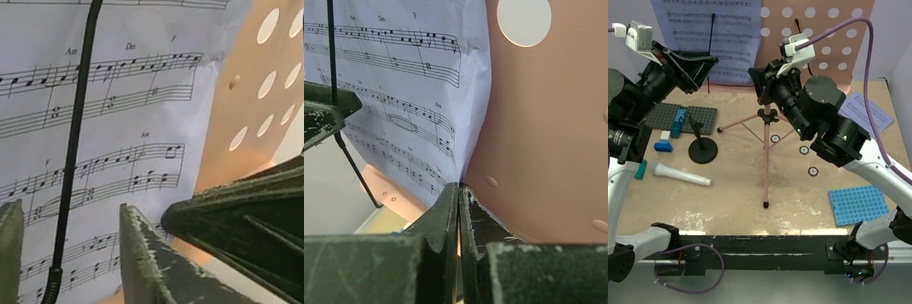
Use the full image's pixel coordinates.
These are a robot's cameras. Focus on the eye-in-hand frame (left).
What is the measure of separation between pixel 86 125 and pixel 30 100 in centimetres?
3.2

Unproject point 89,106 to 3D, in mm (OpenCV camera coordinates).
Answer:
(-24, -17, 172)

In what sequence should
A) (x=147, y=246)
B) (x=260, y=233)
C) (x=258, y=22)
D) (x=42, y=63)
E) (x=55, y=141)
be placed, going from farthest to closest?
1. (x=258, y=22)
2. (x=260, y=233)
3. (x=55, y=141)
4. (x=42, y=63)
5. (x=147, y=246)

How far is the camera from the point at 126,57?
0.17 meters

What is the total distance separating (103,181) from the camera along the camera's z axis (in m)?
0.20

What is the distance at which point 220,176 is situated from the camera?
35.6cm

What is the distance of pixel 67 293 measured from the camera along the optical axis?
21.5 centimetres

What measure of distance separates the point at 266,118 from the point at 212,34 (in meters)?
0.16

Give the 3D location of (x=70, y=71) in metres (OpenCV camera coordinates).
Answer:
(-0.028, -0.027, 0.155)

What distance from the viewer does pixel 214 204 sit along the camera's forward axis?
22.1cm

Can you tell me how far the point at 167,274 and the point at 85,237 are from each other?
0.405ft

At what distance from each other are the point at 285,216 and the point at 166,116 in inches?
2.78

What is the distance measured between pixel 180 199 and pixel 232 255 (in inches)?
1.42

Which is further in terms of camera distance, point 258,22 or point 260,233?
point 258,22

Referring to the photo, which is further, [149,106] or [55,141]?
[149,106]

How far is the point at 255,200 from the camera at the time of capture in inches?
8.55

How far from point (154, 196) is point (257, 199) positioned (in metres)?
0.05

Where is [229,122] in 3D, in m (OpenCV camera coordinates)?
(0.048, -0.019, 0.301)

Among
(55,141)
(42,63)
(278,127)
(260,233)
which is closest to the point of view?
(42,63)

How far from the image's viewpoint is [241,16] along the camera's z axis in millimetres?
219

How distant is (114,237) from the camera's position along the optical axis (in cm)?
22.1

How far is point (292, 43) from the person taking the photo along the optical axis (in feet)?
1.00

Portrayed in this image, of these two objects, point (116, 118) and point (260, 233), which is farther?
point (260, 233)
